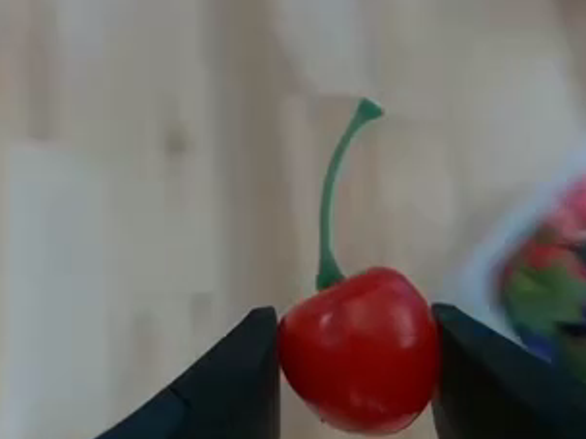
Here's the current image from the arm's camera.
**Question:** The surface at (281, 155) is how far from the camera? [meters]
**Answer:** The camera is 0.303 meters from the surface at (281, 155).

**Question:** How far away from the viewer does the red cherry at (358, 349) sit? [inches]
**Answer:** About 3.6 inches.

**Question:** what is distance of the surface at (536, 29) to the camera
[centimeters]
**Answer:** About 38.0 centimeters.

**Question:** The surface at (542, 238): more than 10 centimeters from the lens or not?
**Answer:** yes

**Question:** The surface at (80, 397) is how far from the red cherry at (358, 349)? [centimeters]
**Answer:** 18.7 centimeters or so.

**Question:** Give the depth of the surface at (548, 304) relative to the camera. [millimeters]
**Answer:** 265 millimeters from the camera.

